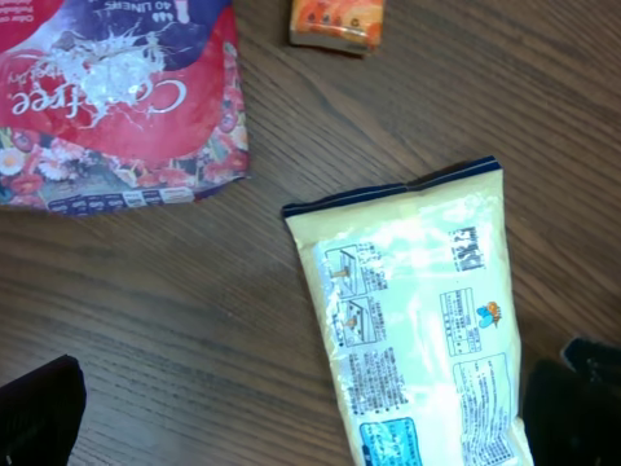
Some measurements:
viewer distance to the red snack bag at (x=109, y=96):
7.7 inches
distance camera to the spot at pixel (x=449, y=91):
11.3 inches
the packet at (x=424, y=322) depth (from camera):
10.1 inches
the spot at pixel (x=132, y=155) range from camera:
8.1 inches
